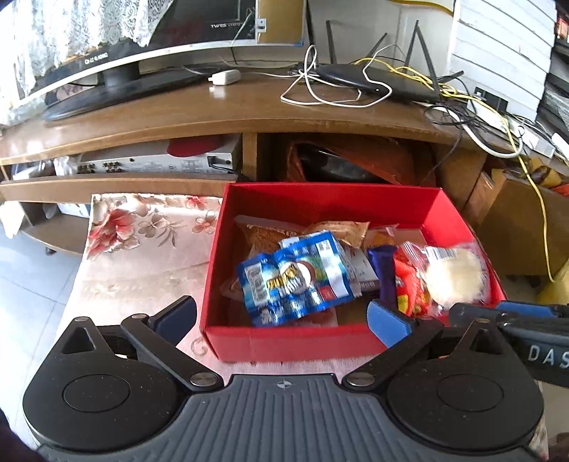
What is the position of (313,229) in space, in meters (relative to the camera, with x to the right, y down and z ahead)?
(0.036, -0.013, 0.327)

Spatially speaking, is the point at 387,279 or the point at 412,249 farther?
the point at 387,279

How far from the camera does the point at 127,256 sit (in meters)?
0.30

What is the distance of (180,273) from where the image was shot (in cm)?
29.1

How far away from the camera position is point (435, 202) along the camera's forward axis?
0.32 metres

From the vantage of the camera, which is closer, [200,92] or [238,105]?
[238,105]

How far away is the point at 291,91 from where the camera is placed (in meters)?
0.39

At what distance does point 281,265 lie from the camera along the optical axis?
0.23 meters

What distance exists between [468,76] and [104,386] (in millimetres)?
835

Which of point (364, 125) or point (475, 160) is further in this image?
point (475, 160)

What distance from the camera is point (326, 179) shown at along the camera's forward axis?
1.549 ft

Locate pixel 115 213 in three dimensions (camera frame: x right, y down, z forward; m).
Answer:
(-0.264, -0.041, 0.356)

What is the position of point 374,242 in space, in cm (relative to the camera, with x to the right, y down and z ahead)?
(10.5, 0.3, 29.8)

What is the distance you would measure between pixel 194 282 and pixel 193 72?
456 millimetres

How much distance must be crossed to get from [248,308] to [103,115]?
433 mm

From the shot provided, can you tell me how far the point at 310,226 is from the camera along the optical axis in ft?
1.10

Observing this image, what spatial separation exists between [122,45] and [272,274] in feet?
1.87

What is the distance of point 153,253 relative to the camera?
1.011ft

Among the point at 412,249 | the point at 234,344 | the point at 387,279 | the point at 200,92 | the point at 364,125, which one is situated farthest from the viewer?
the point at 200,92

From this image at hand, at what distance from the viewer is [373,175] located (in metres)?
0.45

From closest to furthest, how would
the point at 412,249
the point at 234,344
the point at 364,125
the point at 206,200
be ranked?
the point at 234,344
the point at 412,249
the point at 364,125
the point at 206,200

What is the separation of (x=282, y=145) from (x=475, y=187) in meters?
0.39

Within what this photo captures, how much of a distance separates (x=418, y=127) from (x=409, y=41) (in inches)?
17.47
